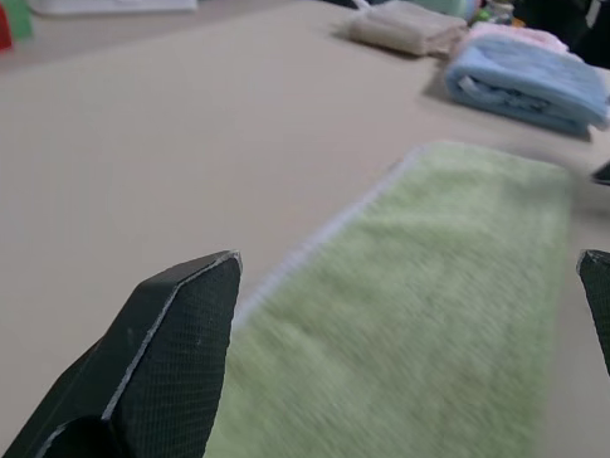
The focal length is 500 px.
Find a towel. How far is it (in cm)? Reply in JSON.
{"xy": [507, 77], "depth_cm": 47.9}
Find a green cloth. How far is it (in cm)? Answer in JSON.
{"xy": [386, 380], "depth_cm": 18.3}
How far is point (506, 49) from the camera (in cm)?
54.1
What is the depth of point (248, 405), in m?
0.166
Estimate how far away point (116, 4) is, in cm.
58.6
